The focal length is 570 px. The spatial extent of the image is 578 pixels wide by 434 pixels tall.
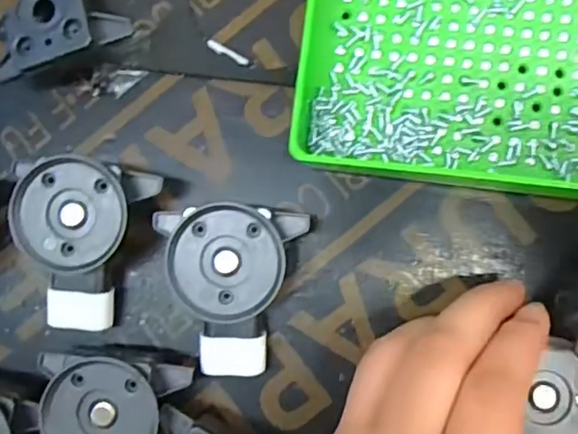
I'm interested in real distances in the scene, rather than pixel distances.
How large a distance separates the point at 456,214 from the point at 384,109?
2.03 inches

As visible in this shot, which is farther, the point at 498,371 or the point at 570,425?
the point at 570,425

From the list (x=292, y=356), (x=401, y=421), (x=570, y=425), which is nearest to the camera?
(x=401, y=421)

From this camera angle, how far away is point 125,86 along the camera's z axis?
0.795 ft

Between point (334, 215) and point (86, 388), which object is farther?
point (334, 215)

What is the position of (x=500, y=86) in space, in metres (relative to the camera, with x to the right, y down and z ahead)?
(0.081, -0.050, 0.217)

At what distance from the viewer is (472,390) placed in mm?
170

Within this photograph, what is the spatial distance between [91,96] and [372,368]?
0.522 ft

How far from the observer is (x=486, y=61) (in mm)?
218

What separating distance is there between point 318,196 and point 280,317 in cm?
5.2

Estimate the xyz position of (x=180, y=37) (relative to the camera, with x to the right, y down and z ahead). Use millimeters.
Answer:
(-45, -75, 241)

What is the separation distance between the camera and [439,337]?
183mm

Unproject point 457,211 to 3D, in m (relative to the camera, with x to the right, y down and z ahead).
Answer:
(0.068, -0.002, 0.229)

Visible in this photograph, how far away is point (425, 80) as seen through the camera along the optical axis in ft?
0.72

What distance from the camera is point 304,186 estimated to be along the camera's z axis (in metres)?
0.23

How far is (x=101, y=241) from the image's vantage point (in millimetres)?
213

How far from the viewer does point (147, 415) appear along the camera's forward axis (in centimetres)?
20.8

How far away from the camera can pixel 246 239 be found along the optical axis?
20.9cm

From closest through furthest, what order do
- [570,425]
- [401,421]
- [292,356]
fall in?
[401,421], [570,425], [292,356]

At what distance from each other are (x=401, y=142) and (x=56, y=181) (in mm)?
129

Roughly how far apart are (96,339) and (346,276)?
0.348ft

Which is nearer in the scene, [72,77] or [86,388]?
[86,388]

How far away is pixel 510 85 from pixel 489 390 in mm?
115
